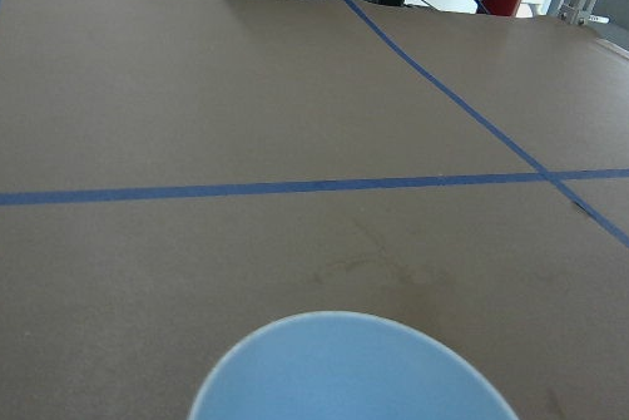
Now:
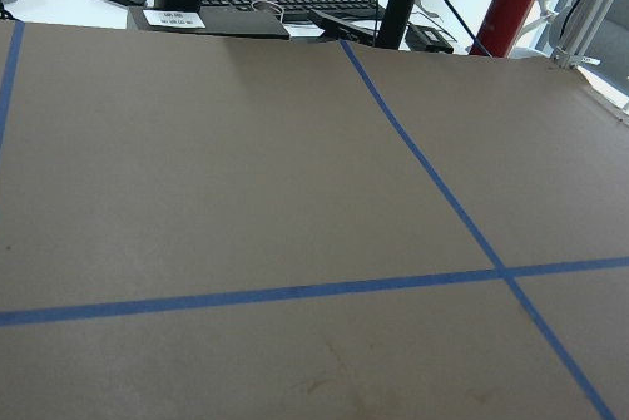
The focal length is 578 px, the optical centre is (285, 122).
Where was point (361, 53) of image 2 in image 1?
[364, 6]
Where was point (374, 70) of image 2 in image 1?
[380, 20]
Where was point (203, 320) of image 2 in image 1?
[217, 206]
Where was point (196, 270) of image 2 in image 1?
[205, 164]
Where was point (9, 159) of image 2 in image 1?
out of view
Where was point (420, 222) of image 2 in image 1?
[448, 133]
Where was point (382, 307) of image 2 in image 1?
[420, 200]
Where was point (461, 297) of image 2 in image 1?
[506, 194]
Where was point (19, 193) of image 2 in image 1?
[1, 98]
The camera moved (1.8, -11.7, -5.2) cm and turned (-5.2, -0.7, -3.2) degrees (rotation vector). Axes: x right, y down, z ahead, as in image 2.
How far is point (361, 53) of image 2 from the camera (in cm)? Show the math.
Match in image 1: (364, 6)
Lens distortion: small
Corrected for the turn = (364, 6) rotated by (5.2, 0.7, 3.2) degrees = (381, -45)
Shift in y = -45 - 53 = -98 px
Pixels from centre = -45 - 122 = -167 px
Depth = (focal length * move down - pixels from centre * move ahead) / shift = (578 * (-11.7) - (-167) * (-5.2)) / (-98) = (-6762.6 - 868.4) / (-98) = -7631 / (-98) = 77.9 cm
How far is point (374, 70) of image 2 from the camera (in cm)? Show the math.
Match in image 1: (380, 20)
Lens distortion: small
Corrected for the turn = (380, 20) rotated by (5.2, 0.7, 3.2) degrees = (396, -30)
Shift in y = -30 - 70 = -100 px
Pixels from centre = -30 - 122 = -152 px
Depth = (focal length * move down - pixels from centre * move ahead) / shift = (578 * (-11.7) - (-152) * (-5.2)) / (-100) = (-6762.6 - 790.4) / (-100) = -7553 / (-100) = 75.5 cm
